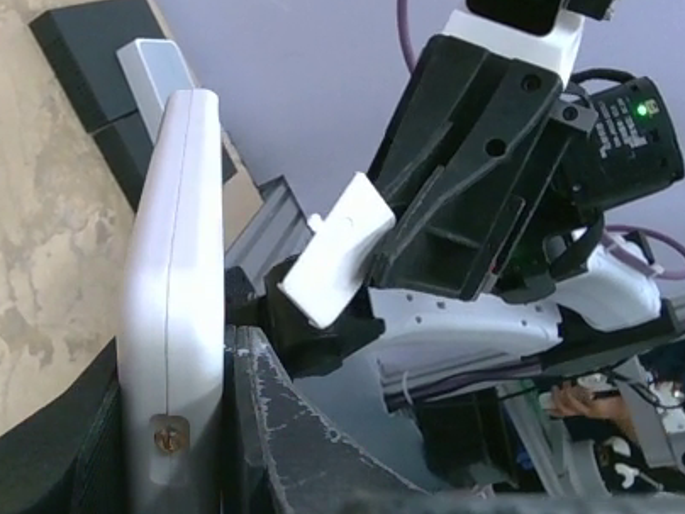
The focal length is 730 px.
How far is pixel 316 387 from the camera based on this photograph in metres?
0.78

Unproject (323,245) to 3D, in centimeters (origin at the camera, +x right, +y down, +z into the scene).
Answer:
(-0.8, -0.4, 24.9)

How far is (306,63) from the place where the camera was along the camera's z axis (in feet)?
2.60

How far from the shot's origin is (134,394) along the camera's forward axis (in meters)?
0.10

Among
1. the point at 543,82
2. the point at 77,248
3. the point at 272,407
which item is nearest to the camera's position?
the point at 272,407

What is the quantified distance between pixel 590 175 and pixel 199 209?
0.967 ft

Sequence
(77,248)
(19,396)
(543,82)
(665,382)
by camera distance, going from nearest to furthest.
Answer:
1. (543,82)
2. (19,396)
3. (77,248)
4. (665,382)

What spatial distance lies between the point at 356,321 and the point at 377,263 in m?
0.31

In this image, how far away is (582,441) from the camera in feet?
5.11

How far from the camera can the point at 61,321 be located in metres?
0.48

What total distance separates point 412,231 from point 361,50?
54.8 centimetres

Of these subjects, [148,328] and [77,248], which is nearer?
[148,328]

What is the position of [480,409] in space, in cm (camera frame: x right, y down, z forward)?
(17.1, 19.4, 98.1)

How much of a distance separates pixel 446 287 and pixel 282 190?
1.890 feet

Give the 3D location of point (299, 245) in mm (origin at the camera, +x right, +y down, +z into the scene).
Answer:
(-53, -14, 843)

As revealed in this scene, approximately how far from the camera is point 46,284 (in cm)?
48.1

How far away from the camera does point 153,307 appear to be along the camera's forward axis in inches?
4.16

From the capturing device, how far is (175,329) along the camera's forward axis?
10.5 centimetres

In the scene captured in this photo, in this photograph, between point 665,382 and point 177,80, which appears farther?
point 665,382

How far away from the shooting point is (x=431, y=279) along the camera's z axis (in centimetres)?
30.1

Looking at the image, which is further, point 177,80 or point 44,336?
point 177,80

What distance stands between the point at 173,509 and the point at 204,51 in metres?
0.76

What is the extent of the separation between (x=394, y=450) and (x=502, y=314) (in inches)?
13.98
